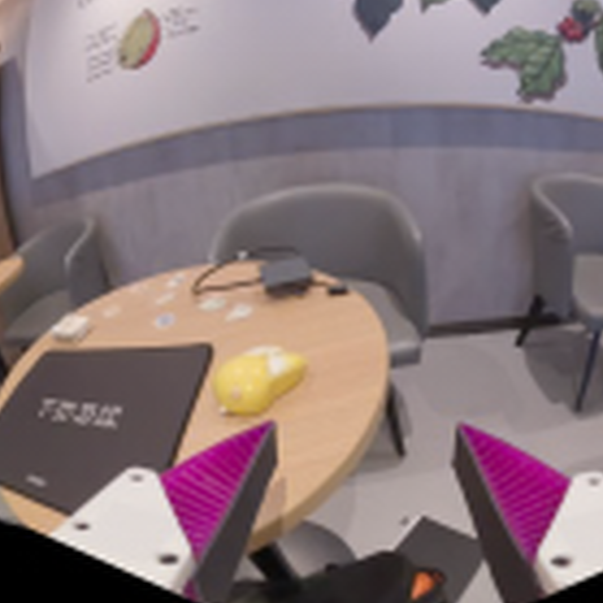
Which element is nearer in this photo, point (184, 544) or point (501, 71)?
point (184, 544)

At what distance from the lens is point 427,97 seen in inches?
47.38

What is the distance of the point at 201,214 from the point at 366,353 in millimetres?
1363

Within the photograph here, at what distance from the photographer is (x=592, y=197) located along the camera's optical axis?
1.19 m

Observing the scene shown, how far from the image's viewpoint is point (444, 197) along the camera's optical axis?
4.653 ft

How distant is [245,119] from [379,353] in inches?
49.19

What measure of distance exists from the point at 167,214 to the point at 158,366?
53.33 inches

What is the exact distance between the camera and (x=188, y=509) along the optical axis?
96mm

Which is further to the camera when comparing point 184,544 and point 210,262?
point 210,262

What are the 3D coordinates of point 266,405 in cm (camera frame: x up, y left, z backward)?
(-9.4, 3.3, -33.5)

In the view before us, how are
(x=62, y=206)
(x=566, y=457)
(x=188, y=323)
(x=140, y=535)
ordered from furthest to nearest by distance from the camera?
(x=62, y=206) → (x=566, y=457) → (x=188, y=323) → (x=140, y=535)

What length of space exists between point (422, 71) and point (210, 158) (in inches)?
35.36

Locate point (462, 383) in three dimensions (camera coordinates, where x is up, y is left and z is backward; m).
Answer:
(-0.336, -0.633, -1.403)

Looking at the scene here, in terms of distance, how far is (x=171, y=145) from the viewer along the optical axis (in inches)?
56.81

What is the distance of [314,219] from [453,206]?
1.962 feet

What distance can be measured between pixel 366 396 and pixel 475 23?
1414 mm

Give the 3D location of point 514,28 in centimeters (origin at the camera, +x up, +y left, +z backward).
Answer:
(104.8, -75.0, -98.0)

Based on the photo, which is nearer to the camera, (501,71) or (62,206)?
(501,71)

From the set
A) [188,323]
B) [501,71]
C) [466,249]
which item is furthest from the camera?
[466,249]

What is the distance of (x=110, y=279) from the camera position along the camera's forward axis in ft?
5.98

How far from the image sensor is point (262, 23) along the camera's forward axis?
1128 mm

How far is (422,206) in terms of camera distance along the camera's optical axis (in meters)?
1.45

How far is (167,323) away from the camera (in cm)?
51.0
